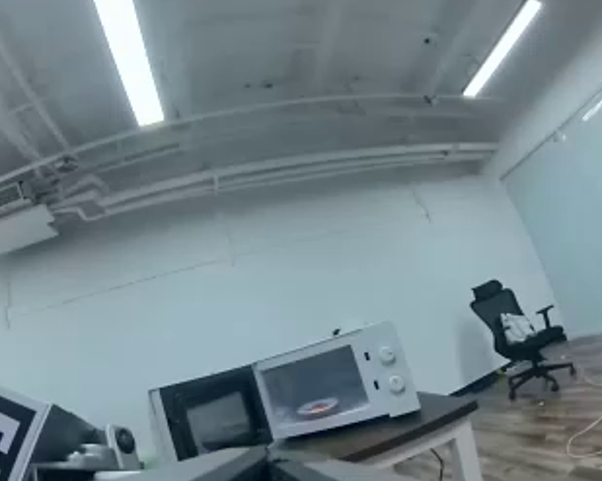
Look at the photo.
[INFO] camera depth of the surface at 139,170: 279.1 centimetres
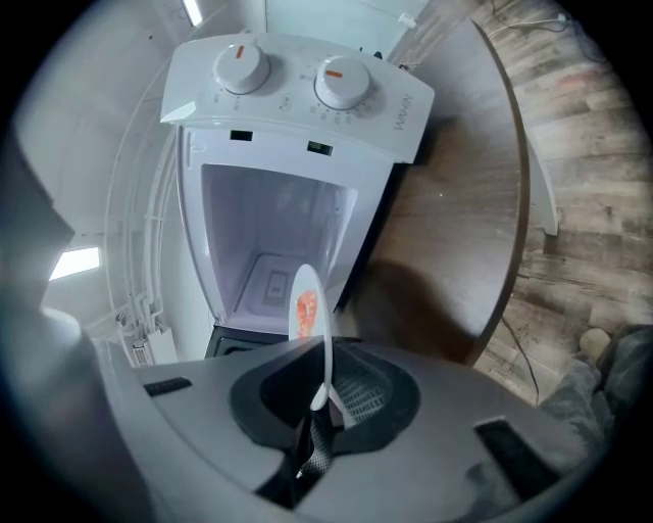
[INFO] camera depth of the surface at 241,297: 31.5 centimetres
